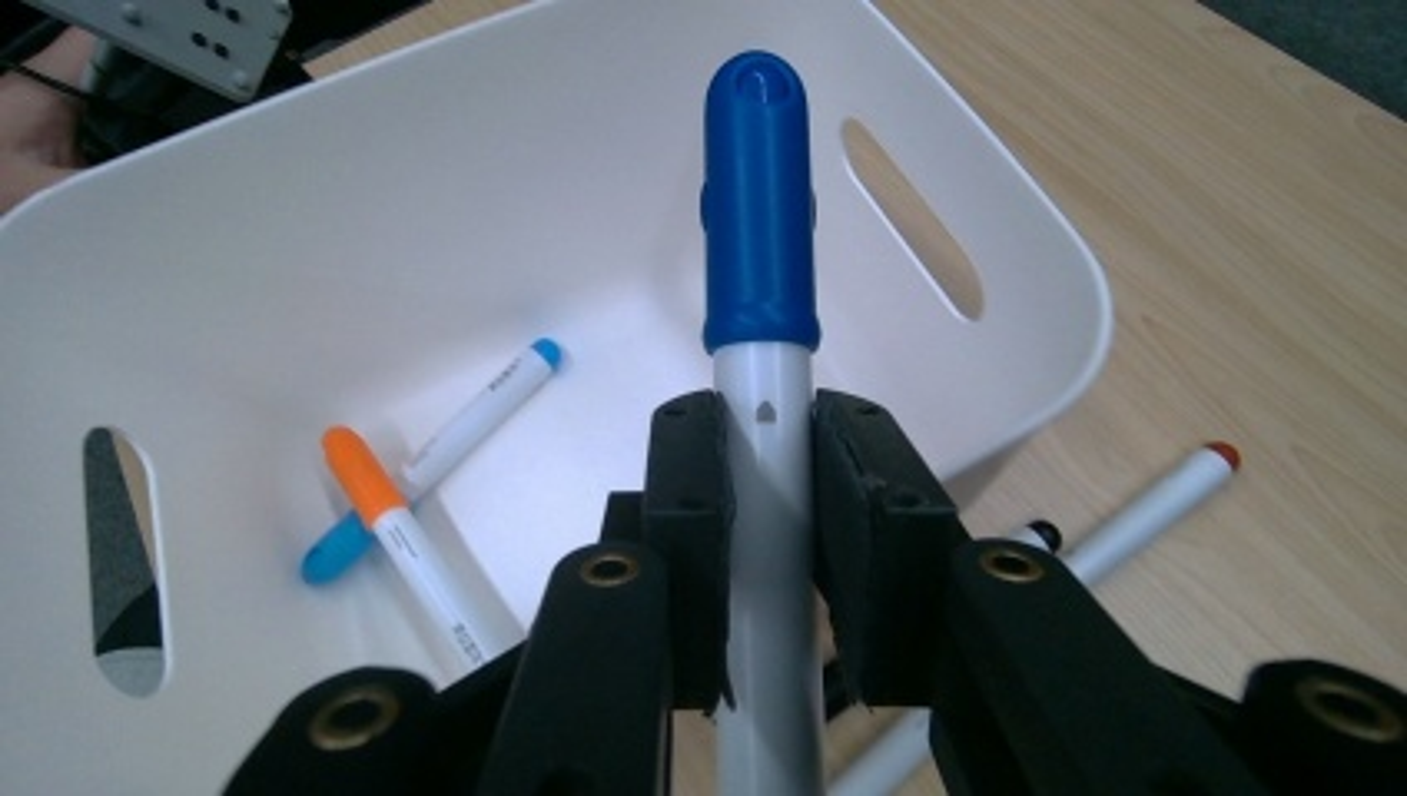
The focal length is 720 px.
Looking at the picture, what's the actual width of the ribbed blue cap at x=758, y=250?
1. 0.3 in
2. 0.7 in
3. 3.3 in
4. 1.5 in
2.
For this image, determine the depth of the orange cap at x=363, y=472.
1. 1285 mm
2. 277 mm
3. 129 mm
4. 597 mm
2.
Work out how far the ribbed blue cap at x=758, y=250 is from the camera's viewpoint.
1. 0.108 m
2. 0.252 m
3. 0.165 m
1.
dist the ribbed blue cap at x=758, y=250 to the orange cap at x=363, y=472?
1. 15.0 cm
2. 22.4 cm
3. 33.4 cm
2.
